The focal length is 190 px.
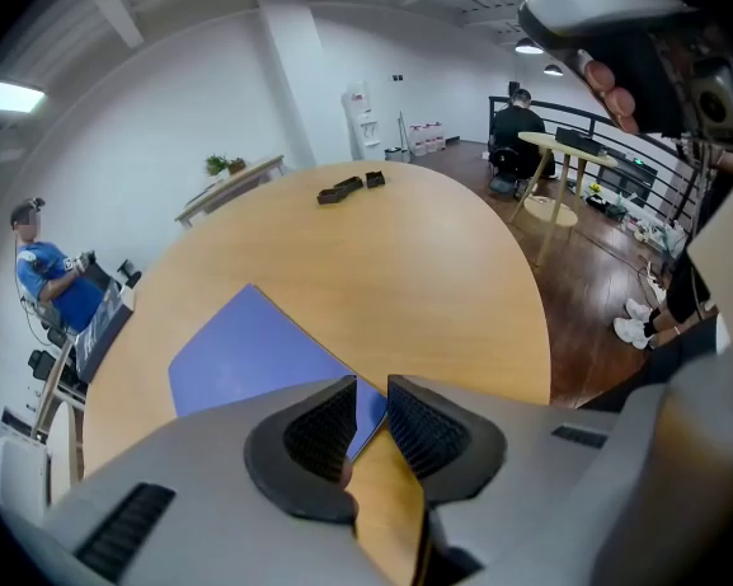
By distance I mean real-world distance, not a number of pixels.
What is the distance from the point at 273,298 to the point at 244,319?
3.9 cm

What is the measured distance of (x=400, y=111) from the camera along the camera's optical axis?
2385 millimetres

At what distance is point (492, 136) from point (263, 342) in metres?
2.51

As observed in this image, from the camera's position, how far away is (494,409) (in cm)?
6.2

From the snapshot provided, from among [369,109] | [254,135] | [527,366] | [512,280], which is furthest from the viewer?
[369,109]

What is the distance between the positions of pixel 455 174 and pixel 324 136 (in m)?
1.76

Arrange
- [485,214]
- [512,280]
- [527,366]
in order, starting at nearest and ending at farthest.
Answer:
[527,366], [512,280], [485,214]

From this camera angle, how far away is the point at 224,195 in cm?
120.4

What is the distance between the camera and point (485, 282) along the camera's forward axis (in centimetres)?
14.9

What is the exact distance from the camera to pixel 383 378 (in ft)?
0.41

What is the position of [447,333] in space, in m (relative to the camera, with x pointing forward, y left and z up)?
(0.132, -0.059, -0.030)

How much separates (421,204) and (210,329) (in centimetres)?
32.1

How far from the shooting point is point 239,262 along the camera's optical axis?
0.893 feet

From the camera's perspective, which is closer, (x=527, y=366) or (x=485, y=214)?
(x=527, y=366)

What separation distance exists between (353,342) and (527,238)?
171.4 cm

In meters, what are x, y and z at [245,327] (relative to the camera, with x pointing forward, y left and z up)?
(0.176, 0.123, -0.036)

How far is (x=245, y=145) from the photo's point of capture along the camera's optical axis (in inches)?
66.80

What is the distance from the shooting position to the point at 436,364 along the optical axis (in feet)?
0.40

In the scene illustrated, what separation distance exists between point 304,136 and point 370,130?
0.92 meters

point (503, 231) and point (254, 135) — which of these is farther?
point (254, 135)

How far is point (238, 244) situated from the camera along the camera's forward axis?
0.32 m

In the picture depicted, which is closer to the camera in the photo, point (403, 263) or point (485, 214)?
point (403, 263)

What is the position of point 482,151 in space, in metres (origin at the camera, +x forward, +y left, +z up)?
(2.637, -2.101, 2.561)
